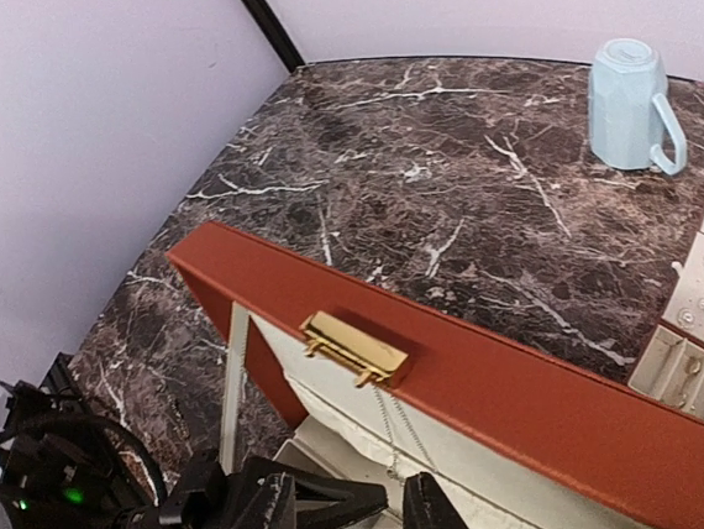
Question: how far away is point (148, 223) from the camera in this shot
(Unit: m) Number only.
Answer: 0.692

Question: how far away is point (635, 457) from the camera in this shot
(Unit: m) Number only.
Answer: 0.071

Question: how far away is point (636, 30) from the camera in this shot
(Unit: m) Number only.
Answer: 0.392

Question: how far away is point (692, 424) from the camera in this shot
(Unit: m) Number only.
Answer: 0.069

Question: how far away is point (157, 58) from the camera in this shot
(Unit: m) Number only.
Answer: 0.617

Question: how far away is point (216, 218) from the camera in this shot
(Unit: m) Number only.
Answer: 0.591

